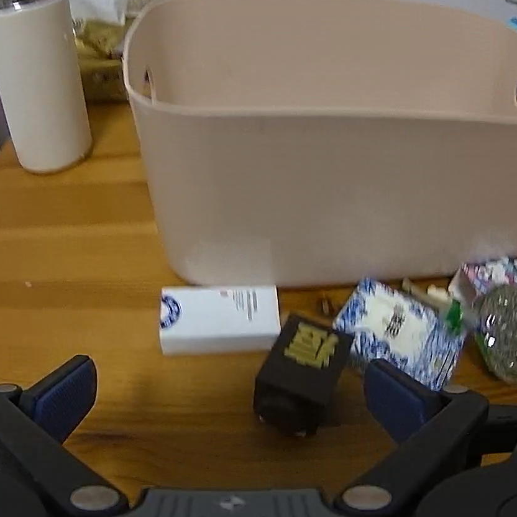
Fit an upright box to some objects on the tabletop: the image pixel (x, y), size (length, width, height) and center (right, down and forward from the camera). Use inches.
small black box: [295, 384], [1.7, 1.2, 1.3], [0.7, 2.2, 7.9] in

